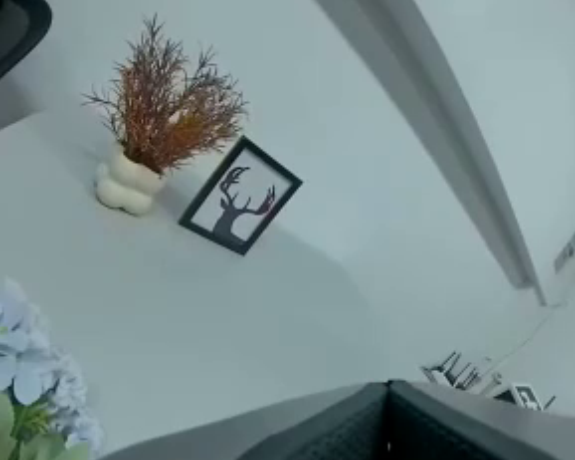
Along the viewing direction, how far away is the spot at pixel (327,156), in centimetres?
94.2 cm
Say the depth of the spot at pixel (552,323). I need it in centimetres.
201.3 cm
Depth reading at the spot at pixel (446,38), in centimetres?
68.0 cm
I'd like to know the distance between the spot at pixel (484,309) and the spot at pixel (227,166). I need it in centimetres.
214.3 cm
which is deeper the spot at pixel (484,309) or the spot at pixel (464,216)
the spot at pixel (484,309)
If I'm looking through this camera, how far away is the spot at pixel (227,166), in centimetres?
55.9 cm
